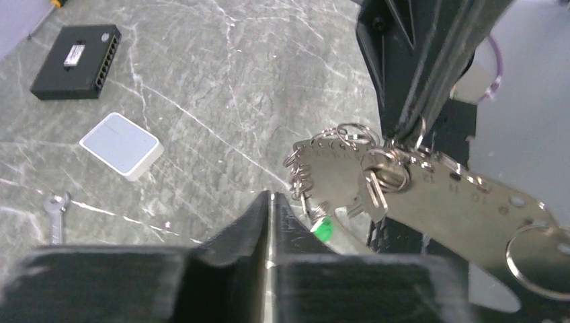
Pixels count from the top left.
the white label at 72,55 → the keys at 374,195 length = 584 millimetres
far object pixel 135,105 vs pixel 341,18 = pixel 341,18
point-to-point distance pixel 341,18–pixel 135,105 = 412 millimetres
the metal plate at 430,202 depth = 114 millimetres
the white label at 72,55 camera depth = 498 millimetres
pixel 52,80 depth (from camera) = 474 millimetres
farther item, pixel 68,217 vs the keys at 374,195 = pixel 68,217
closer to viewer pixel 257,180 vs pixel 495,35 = pixel 257,180
